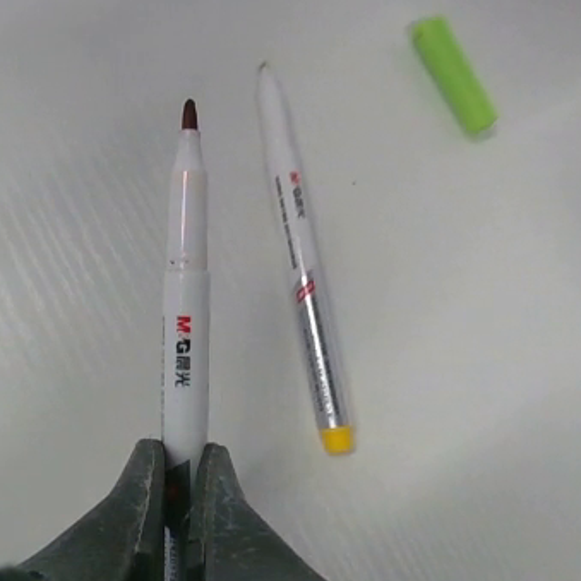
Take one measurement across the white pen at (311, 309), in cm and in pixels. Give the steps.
Actual size ≈ 13.2 cm
Endpoints: (263, 64), (339, 452)
Apparent size = √((339 - 263)² + (452 - 64)²) = 395 px
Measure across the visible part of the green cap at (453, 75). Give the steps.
Actual size ≈ 4.5 cm
Endpoints: (422, 19), (484, 131)
Apparent size = √((484 - 422)² + (131 - 19)²) = 128 px
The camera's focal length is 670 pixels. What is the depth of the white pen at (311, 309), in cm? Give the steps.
Distance from the camera = focal length × actual size / apparent size = 670 × 13.2 / 395 = 22.4 cm
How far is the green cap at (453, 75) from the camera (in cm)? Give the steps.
Distance from the camera = focal length × actual size / apparent size = 670 × 4.5 / 128 = 23.6 cm
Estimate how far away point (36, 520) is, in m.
0.200
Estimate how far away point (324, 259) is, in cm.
22.2
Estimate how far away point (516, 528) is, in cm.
22.4
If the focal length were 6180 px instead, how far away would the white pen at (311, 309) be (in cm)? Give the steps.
Distance from the camera = focal length × actual size / apparent size = 6180 × 13.2 / 395 = 206.5 cm
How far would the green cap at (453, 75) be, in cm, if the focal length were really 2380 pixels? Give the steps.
Distance from the camera = focal length × actual size / apparent size = 2380 × 4.5 / 128 = 83.7 cm
